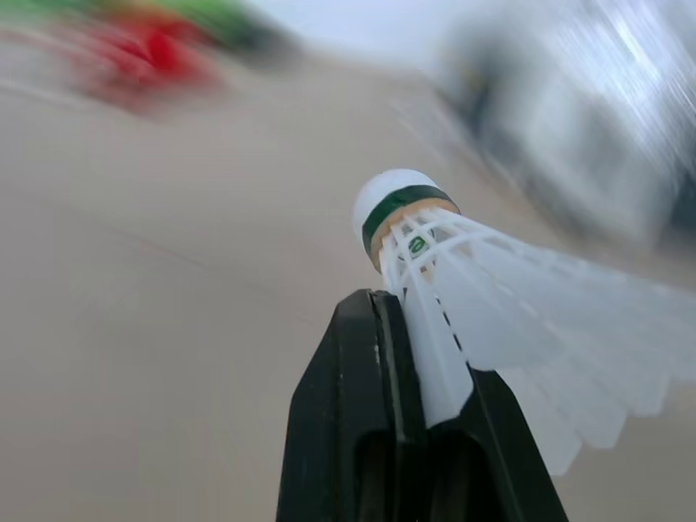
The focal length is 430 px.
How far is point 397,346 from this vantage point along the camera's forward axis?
67 mm

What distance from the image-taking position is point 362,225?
10.9cm

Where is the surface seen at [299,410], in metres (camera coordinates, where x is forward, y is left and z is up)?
(0.062, 0.008, -0.022)

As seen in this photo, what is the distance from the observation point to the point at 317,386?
0.210ft

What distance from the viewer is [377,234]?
0.10 meters

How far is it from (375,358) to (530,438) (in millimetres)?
25

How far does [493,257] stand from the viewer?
95 millimetres

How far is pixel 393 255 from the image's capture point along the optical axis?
97mm

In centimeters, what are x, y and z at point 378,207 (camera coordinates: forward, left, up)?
(10.4, -0.7, 1.3)

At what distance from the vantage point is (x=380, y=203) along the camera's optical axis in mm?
104

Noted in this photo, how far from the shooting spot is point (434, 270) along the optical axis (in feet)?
0.27

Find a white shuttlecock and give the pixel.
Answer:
[479, 295]

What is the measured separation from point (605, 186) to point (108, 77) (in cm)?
42.1

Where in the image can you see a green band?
[394, 208]
